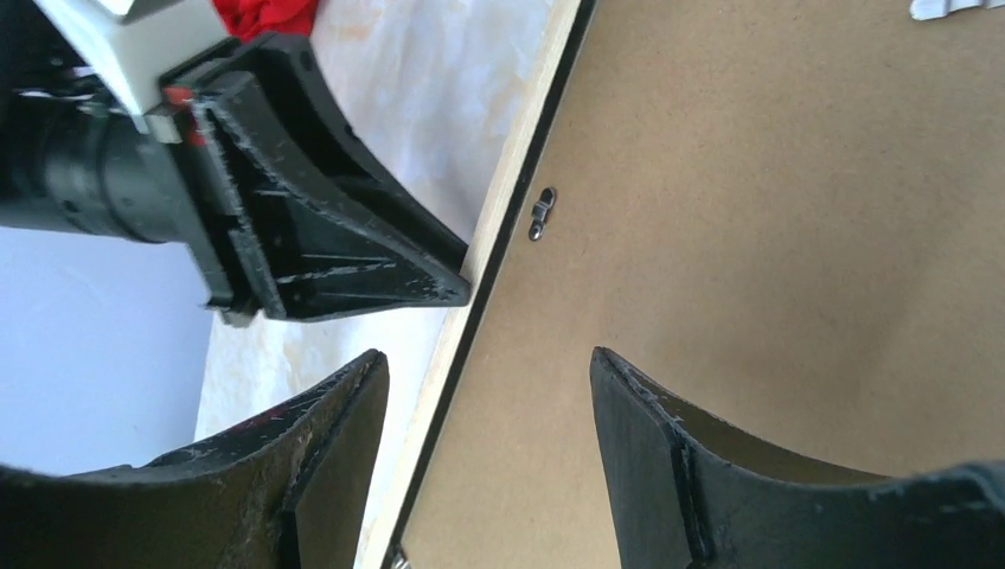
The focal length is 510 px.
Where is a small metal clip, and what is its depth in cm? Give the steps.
Position in the image: (542, 208)
Edges: (530, 239), (551, 187)
Size in pixels = sqrt((551 - 530)^2 + (239 - 187)^2) = 56 px
True size ≈ 2.4 cm
Depth = focal length * true size / size in pixels = 510 * 2.4 / 56 = 21.9 cm
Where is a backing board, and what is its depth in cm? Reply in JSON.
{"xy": [769, 249], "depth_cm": 15.8}
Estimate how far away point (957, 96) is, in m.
0.129
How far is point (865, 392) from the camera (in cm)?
14.0
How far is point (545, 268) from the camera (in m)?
0.221
